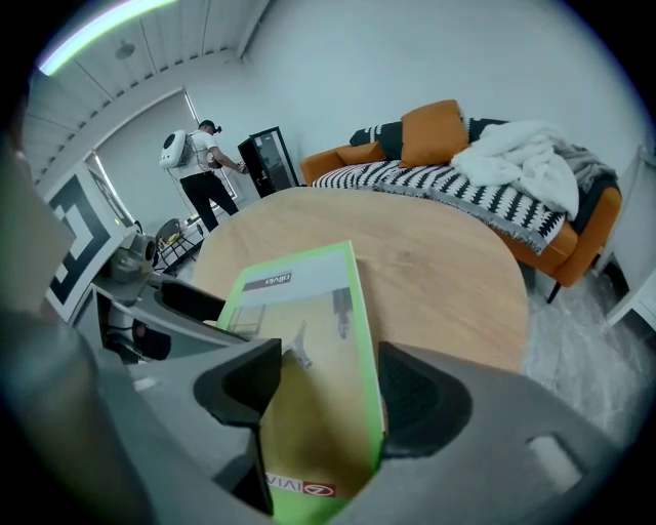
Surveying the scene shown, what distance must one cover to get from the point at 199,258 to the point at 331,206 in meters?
0.441

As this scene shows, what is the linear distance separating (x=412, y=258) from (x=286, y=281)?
0.146m

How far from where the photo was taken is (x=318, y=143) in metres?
1.654

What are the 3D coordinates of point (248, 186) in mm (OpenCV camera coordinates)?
(-1382, -1371, 2358)

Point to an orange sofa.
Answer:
(595, 238)

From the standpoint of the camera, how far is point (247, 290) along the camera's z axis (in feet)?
0.475

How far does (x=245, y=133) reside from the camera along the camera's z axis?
1.899m

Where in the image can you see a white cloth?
(523,154)

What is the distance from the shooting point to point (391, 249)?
19.7 cm

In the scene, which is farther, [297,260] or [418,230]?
[418,230]

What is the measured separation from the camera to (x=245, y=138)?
76.50 inches

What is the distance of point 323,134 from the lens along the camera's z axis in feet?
4.936

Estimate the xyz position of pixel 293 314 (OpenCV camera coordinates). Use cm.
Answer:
(-2.7, 3.9, 11.8)

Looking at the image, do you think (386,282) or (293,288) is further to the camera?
(386,282)

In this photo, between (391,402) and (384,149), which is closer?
(391,402)

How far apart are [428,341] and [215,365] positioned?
14.0 cm

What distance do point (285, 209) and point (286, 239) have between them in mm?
210

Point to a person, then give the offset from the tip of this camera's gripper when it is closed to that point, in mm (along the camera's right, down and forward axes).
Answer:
(204, 173), offset (-1229, -966, 1071)

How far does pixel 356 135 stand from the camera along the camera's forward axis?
117.4cm

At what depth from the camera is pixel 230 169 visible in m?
2.103
